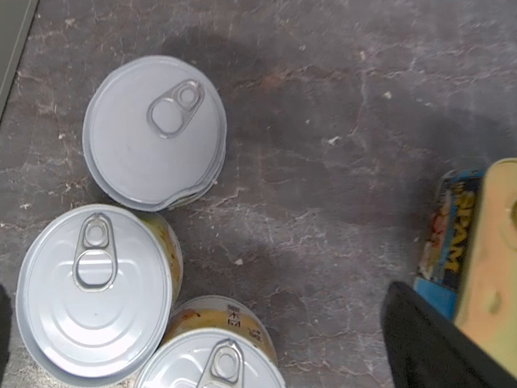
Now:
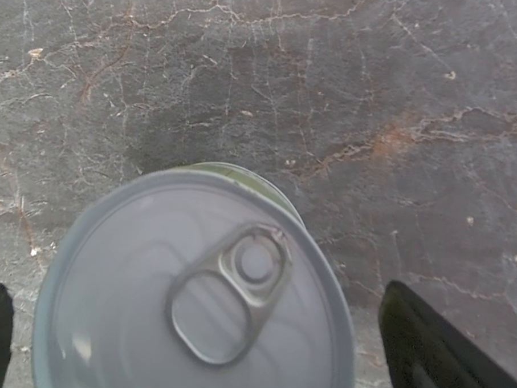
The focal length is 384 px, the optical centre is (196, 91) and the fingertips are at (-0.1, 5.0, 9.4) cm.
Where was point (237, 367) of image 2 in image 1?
[177, 136]
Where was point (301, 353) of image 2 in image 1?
[205, 133]
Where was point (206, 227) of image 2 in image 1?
[169, 80]
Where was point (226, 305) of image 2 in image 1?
[175, 111]
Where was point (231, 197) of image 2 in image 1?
[182, 69]
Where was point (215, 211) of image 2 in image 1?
[174, 74]
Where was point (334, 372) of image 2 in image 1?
[218, 138]
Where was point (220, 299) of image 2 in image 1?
[172, 109]
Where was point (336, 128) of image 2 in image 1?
[241, 72]
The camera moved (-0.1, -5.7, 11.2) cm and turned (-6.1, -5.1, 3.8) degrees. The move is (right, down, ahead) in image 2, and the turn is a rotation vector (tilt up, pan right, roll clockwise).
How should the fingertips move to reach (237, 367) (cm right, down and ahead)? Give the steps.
Same point in image 1: (177, 136)
Lens distortion: small
Without the rotation = (177, 136) rotated by (6.1, 5.1, -3.8) degrees = (213, 95)
Disparity in y = 95 - 367 = -272 px
Pixels from centre = 95 - 91 = 4 px
Depth = (focal length × move down - pixels from centre × move ahead) / disparity = (384 × (-5.7) - 4 × 11.2) / (-272) = (-2188.8 - 44.8) / (-272) = -2233.6 / (-272) = 8.2 cm
Right of the camera ≈ 0.9 cm
Down from the camera ≈ 5.5 cm
Offset = (right, down, depth) - fingertips = (0.9, 5.5, 8.2) - (-0.1, 5.0, 9.4) = (1.0, 0.5, -1.2) cm
Between the fingers? yes
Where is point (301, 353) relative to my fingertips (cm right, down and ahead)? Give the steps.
Same point in image 1: (205, 133)
Lens distortion: small
Without the rotation = (205, 133) rotated by (6.1, 5.1, -3.8) degrees = (241, 90)
Disparity in y = 90 - 353 = -263 px
Pixels from centre = 90 - 91 = -1 px
Depth = (focal length × move down - pixels from centre × move ahead) / disparity = (384 × (-5.7) - (-1) × 11.2) / (-263) = (-2188.8 - (-11.2)) / (-263) = -2177.6 / (-263) = 8.3 cm
Right of the camera ≈ 2.3 cm
Down from the camera ≈ 5.3 cm
Offset = (right, down, depth) - fingertips = (2.3, 5.3, 8.3) - (-0.1, 5.0, 9.4) = (2.4, 0.3, -1.1) cm
Between the fingers? maybe
